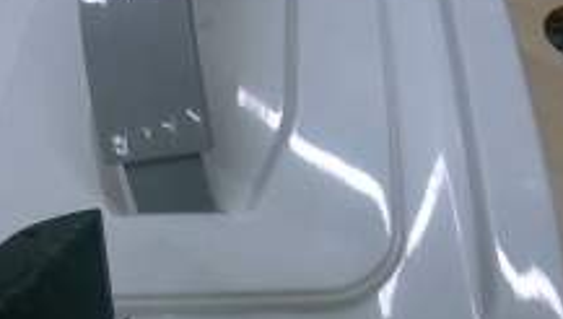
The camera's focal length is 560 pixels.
What's the distance to pixel (377, 245) from the camera position?
119 millimetres

How far does pixel (502, 115) lie from the point of view of this shot?
133 millimetres

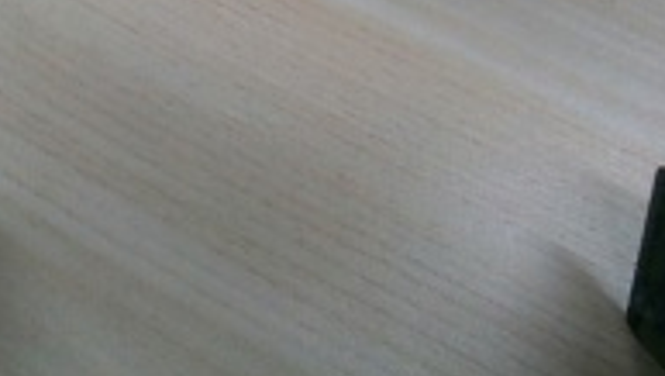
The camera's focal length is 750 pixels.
What's the distance to pixel (94, 15) from the camera position?
112 millimetres

How far does pixel (618, 184) lie from the point of view of this shot?
115 millimetres

